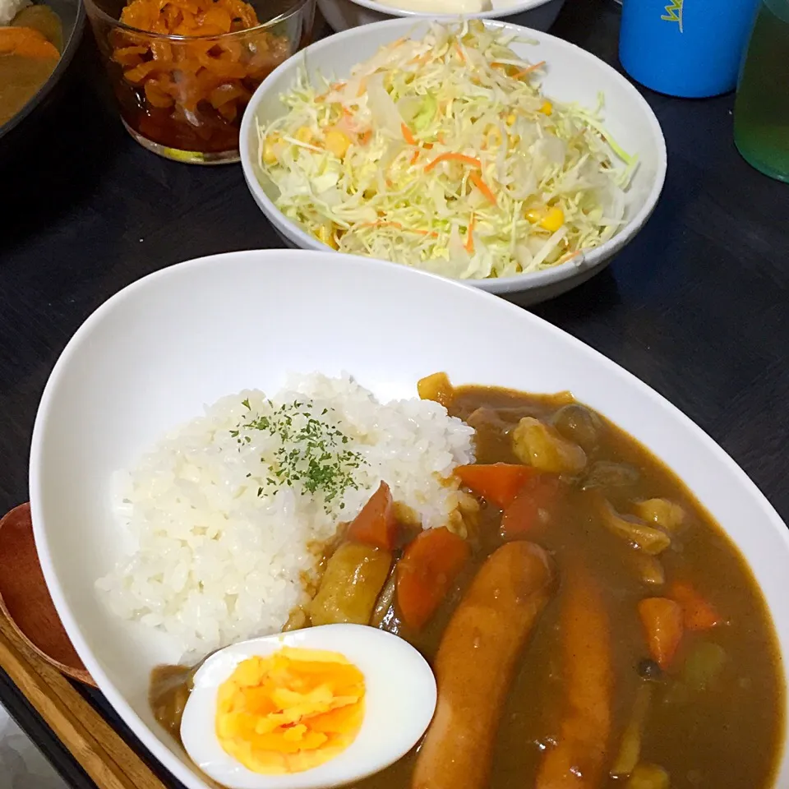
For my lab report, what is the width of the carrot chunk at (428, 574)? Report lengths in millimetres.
16 mm
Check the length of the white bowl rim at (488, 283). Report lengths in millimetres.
140 mm
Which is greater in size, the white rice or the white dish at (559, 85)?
the white dish
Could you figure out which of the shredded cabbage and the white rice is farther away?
the shredded cabbage
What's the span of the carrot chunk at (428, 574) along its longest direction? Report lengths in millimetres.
28 mm
